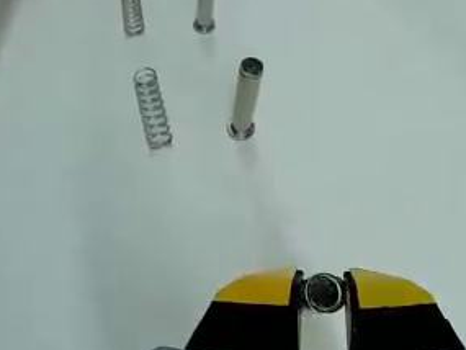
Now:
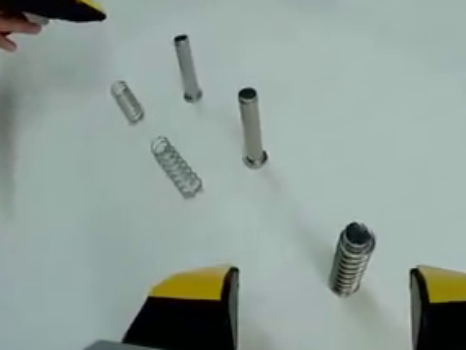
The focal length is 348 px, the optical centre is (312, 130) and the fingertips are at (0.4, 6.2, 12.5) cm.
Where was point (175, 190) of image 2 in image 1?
[142, 136]
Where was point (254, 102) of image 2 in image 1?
[257, 78]
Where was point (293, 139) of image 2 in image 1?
[290, 118]
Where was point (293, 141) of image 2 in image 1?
[290, 120]
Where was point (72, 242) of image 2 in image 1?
[22, 160]
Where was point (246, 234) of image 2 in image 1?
[203, 215]
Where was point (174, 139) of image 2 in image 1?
[162, 75]
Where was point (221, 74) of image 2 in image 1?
[241, 5]
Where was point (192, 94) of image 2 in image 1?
[203, 23]
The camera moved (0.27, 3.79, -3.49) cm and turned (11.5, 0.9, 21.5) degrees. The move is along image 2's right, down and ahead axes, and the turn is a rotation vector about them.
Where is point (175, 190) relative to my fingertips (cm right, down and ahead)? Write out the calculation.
Same point in image 1: (142, 136)
Lens distortion: noticeable, but triangulation still works here
With the camera's turn undone = (142, 136) rotated by (-11.5, -0.9, -21.5) degrees = (156, 273)
Shift in y = 273 - 190 = 83 px
Pixels from centre = 273 - 130 = 143 px
Depth = (focal length * move down - pixels from centre * move ahead) / shift = (348 * 3.79 - 143 * (-3.49)) / 83 = (1318.92 - (-499.07)) / 83 = 1817.99 / 83 = 21.9 cm
Right of the camera ~ -9.2 cm
Down from the camera ~ 4.1 cm
Offset = (right, down, depth) - fingertips = (-9.2, 4.1, 21.9) - (0.4, 6.2, 12.5) = (-9.6, -2.1, 9.4) cm
Between the fingers? no
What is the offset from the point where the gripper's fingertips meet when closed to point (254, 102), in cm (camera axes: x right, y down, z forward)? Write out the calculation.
Same point in image 1: (257, 78)
Lens distortion: small
With the camera's turn undone = (257, 78) rotated by (-11.5, -0.9, -21.5) degrees = (249, 171)
Shift in y = 171 - 102 = 69 px
Pixels from centre = 171 - 130 = 41 px
Depth = (focal length * move down - pixels from centre * move ahead) / shift = (348 * 3.79 - 41 * (-3.49)) / 69 = (1318.92 - (-143.09)) / 69 = 1462.01 / 69 = 21.2 cm
Right of the camera = (x - centre x) * depth / focal length = (254 - 312) * 21.2 / 348 = -3.5 cm
Down from the camera = (y - centre y) * depth / focal length = (102 - 130) * 21.2 / 348 = -1.7 cm
Offset = (right, down, depth) - fingertips = (-3.5, -1.7, 21.2) - (0.4, 6.2, 12.5) = (-3.9, -7.9, 8.7) cm
Between the fingers? no
